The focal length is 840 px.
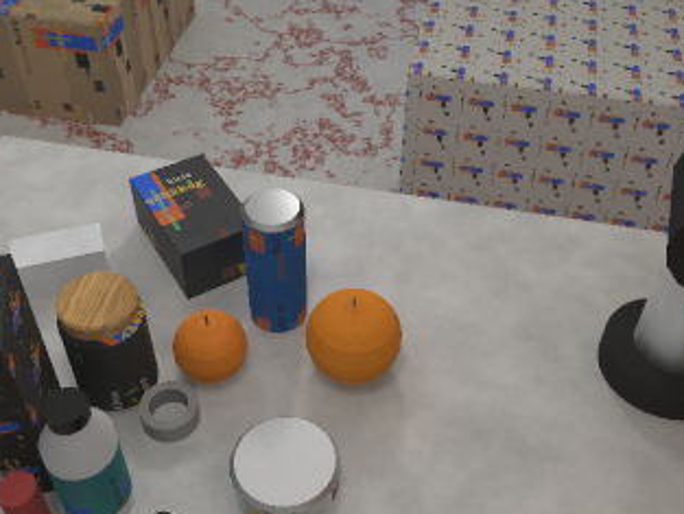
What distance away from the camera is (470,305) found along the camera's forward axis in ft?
2.607

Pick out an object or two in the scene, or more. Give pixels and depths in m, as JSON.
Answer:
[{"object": "jar", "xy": [108, 340], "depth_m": 0.641}]

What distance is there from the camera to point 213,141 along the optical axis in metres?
1.960

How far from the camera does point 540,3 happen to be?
176.7 centimetres

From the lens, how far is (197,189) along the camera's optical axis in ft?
2.681

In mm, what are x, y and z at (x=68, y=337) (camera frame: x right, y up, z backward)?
(-211, -62, -644)

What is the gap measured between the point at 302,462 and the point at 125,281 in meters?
0.199

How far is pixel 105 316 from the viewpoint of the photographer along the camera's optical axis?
637mm

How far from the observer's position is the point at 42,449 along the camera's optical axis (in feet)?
1.871

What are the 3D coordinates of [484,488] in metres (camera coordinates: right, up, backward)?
(0.111, -0.181, -0.658)

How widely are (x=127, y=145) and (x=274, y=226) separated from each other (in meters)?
1.367

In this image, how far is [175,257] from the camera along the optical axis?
770mm

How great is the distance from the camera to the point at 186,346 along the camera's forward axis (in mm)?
690
